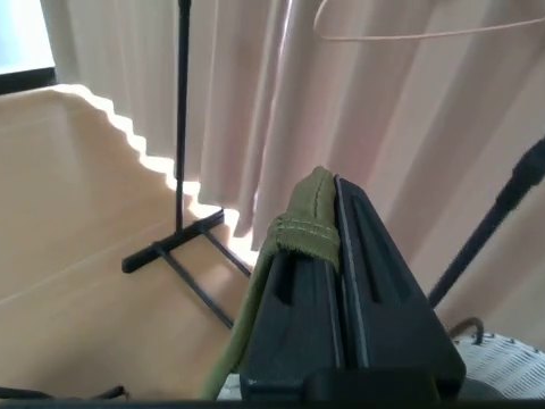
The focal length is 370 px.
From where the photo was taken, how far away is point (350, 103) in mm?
786

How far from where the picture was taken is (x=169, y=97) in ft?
3.874

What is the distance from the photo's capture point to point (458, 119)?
664 mm

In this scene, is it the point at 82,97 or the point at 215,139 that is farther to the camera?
the point at 82,97

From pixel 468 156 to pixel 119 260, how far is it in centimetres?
99.0

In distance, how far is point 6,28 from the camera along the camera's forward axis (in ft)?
5.505

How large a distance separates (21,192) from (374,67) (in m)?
1.219

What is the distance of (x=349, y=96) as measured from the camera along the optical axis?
777 mm

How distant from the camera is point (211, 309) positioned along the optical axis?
1064 millimetres

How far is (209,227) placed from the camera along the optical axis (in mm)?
1274

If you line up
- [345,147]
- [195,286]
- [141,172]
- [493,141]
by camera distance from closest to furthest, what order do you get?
[493,141]
[345,147]
[195,286]
[141,172]

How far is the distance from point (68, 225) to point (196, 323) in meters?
0.544

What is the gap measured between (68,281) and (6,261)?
195 millimetres

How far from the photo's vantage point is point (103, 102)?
58.03 inches

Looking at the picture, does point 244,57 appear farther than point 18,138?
No

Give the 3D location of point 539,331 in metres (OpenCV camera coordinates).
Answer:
(0.509, 0.242, 0.659)

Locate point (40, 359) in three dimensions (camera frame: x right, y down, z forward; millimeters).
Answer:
(-561, 376, 931)

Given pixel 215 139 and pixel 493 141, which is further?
pixel 215 139

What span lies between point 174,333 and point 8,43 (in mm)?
1567

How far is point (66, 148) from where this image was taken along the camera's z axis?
1481 millimetres

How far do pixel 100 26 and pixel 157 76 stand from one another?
25.9 centimetres

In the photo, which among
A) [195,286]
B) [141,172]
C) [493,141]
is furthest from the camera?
[141,172]

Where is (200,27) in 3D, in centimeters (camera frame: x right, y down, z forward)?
(-18.6, -46.0, 97.8)
